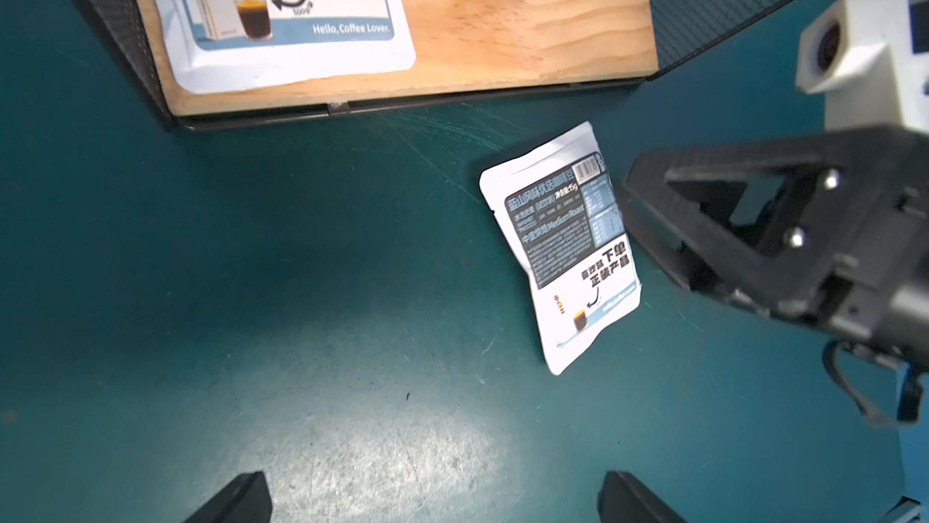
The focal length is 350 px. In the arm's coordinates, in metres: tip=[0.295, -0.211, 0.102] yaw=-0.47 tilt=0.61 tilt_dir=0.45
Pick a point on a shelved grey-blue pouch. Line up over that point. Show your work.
Shelved grey-blue pouch: pixel (287, 8)
Spot straight below the gripper: (368, 374)
Gap right in the picture ≈ -0.037 m
Gap up in the picture ≈ 0.150 m
Picture right, in the arm's axes = (cos(yaw), sin(yaw)) = (cos(-0.47), sin(-0.47)) = (0.892, -0.453)
Picture up, in the arm's axes = (-sin(yaw), cos(yaw)) = (0.453, 0.892)
Move = gap right · picture right + gap up · picture up = -0.037 · (0.892, -0.453) + 0.150 · (0.453, 0.892) = (0.035, 0.151) m
Target = tip + move = (0.295, -0.211) + (0.035, 0.151) = (0.330, -0.060) m
Length of the move = √(0.035² + 0.151²) = 0.155 m
Lined up to begin with (within 0.02 m)? 0.155 ≥ 0.02, so no
